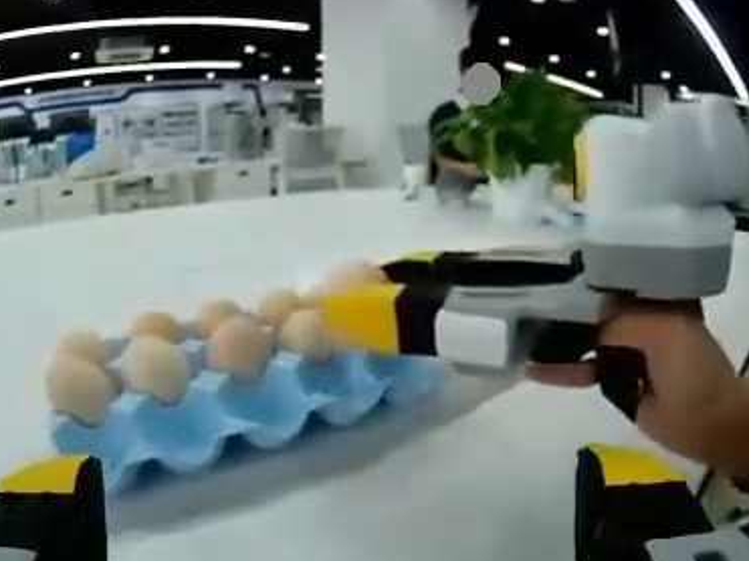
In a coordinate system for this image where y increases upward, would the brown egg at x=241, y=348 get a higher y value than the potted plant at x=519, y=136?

No.

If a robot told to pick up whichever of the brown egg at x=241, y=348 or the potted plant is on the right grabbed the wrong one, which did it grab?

The brown egg.

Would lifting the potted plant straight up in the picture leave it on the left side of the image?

No.

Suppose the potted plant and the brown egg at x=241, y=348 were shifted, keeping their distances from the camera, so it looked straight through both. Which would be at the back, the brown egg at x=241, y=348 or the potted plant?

The potted plant.

